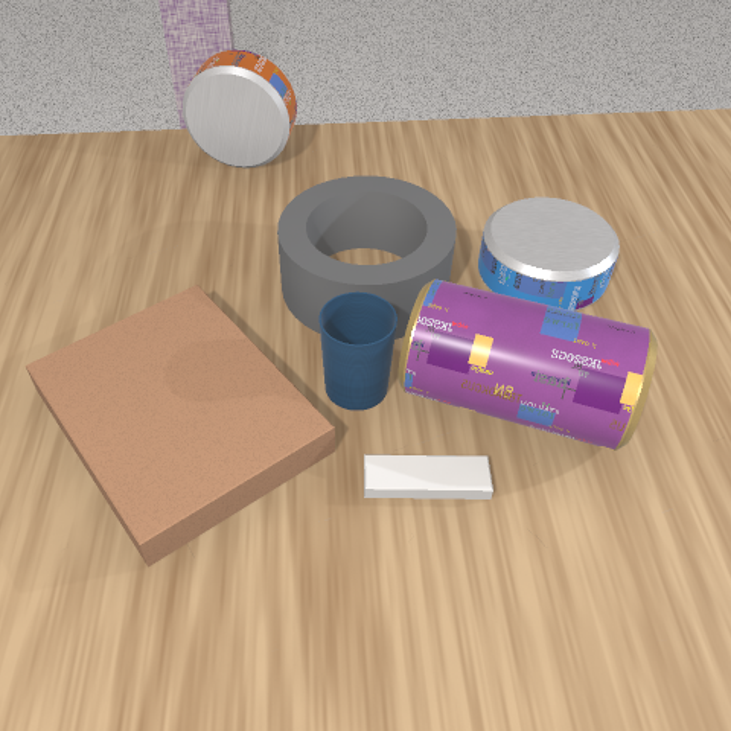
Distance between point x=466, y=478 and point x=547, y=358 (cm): 7.3
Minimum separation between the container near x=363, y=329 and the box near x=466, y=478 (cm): 3.7
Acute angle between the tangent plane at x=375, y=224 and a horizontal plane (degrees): 90
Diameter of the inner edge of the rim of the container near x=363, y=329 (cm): 4.0
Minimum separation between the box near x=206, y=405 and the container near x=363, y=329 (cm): 2.0
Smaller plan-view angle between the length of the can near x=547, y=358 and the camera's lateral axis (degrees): 19
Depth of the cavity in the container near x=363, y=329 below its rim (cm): 5.3
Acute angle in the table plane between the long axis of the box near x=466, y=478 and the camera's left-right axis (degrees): 1
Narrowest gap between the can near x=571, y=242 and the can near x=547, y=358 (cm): 4.2
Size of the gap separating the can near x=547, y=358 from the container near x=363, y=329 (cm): 0.6
